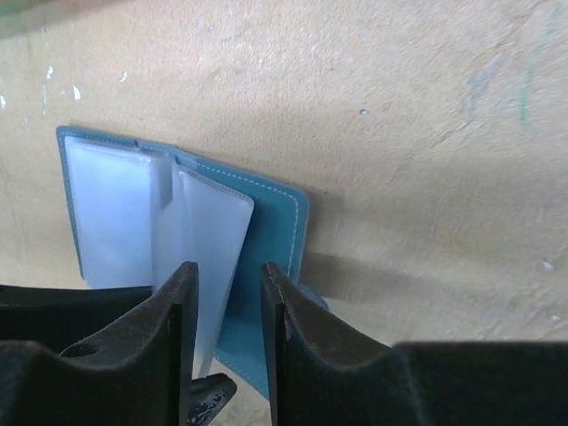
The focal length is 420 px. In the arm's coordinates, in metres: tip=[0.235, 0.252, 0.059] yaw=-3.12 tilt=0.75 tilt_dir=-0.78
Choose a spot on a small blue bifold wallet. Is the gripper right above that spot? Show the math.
Small blue bifold wallet: pixel (154, 207)
Spot straight below the gripper: (279, 233)
Error right in the image: about -0.062 m
Error up in the image: about 0.003 m
Image right, in the arm's axes = (cos(yaw), sin(yaw)) = (cos(-3.12), sin(-3.12)) = (-1.000, -0.022)
Image up, in the arm's axes = (-sin(yaw), cos(yaw)) = (0.022, -1.000)
Move = error right * image right + error up * image up = -0.062 * (-1.000, -0.022) + 0.003 * (0.022, -1.000) = (0.062, -0.002) m
New position = tip + move = (0.235, 0.252) + (0.062, -0.002) = (0.297, 0.250) m
Length of the move = sqrt(0.062^2 + (-0.002)^2) = 0.062 m
Lined up (within 0.02 m)? 0.062 >= 0.02, so no
